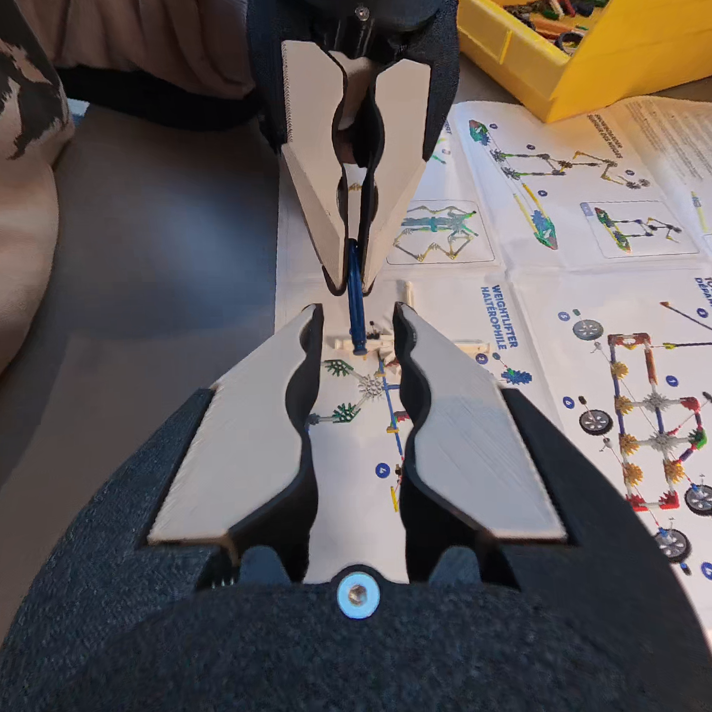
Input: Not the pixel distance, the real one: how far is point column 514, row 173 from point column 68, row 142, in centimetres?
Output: approximately 32.9 cm
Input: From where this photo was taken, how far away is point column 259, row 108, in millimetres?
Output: approximately 306 mm
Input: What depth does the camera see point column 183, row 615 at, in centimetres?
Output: approximately 5.0 cm
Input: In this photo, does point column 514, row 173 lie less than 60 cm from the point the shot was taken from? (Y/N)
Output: Y
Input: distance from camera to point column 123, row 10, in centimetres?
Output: approximately 24.9 cm
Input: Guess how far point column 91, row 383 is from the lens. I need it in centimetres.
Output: approximately 19.5 cm
